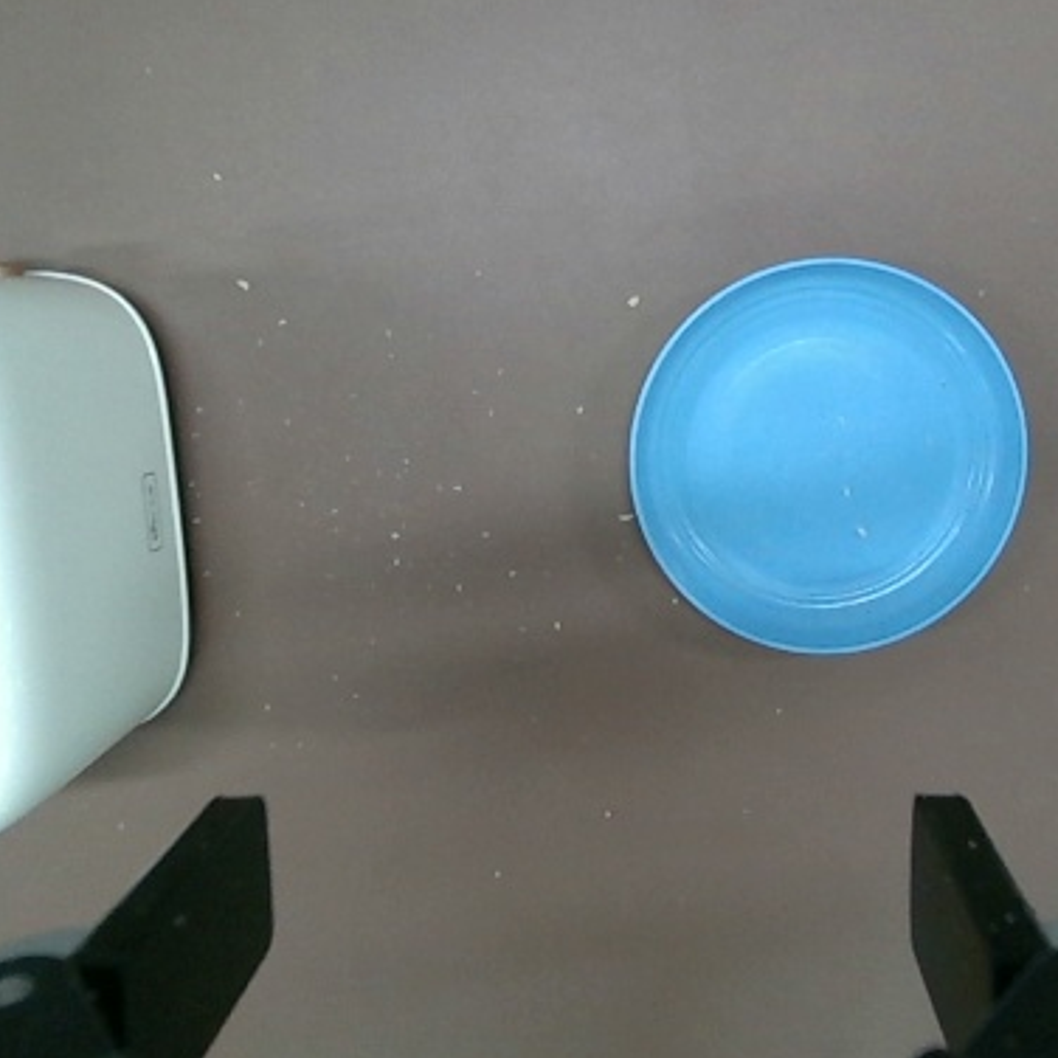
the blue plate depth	22.0 inches
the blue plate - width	7.8 inches
